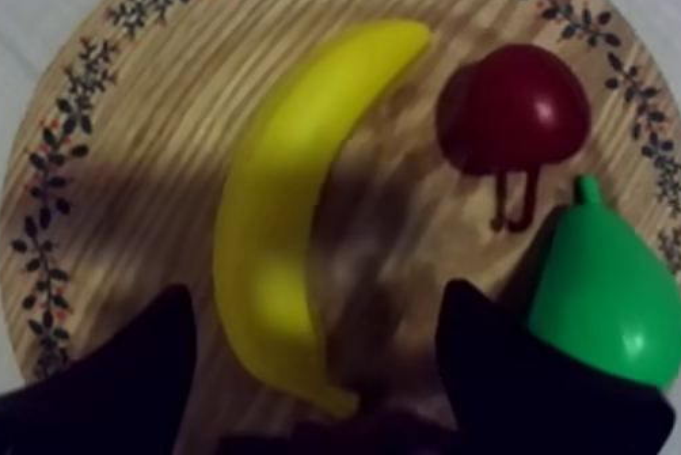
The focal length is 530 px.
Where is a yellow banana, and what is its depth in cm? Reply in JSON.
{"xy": [288, 203], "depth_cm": 18.2}
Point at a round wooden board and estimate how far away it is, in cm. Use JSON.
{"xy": [57, 216], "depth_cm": 20.3}
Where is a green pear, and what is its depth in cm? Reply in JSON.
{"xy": [607, 299], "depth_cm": 16.6}
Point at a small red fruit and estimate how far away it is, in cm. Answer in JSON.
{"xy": [516, 107], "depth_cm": 17.3}
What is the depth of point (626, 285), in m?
0.166
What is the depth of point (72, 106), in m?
0.201
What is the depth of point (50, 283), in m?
0.203
